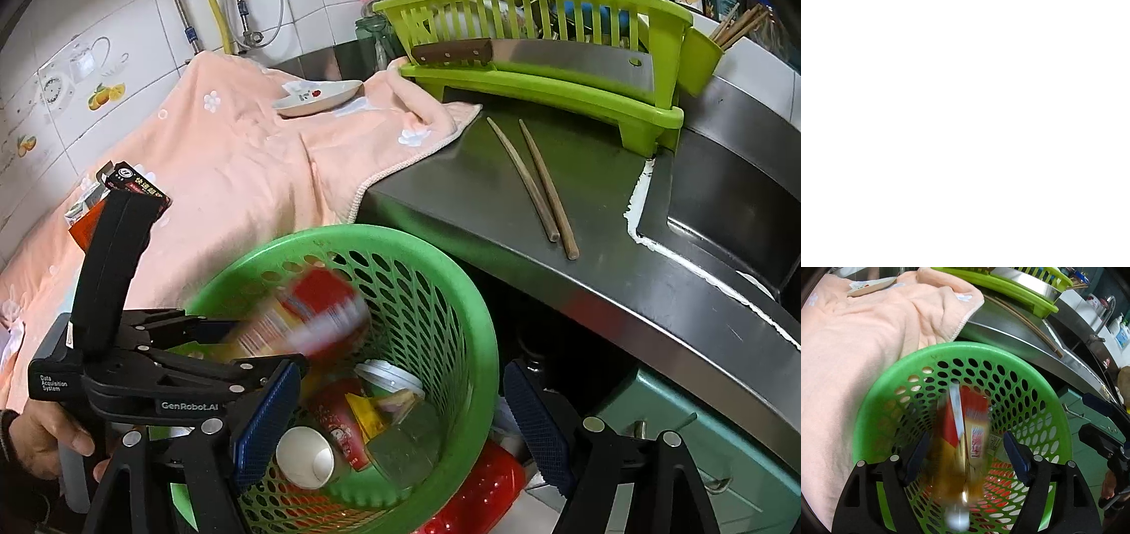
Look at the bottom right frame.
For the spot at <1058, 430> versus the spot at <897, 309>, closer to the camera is the spot at <897, 309>.
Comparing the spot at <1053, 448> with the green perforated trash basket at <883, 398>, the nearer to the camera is the green perforated trash basket at <883, 398>.
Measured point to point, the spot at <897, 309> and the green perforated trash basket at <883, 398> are 10.9 centimetres apart.
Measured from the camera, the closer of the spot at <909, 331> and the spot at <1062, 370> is the spot at <909, 331>.
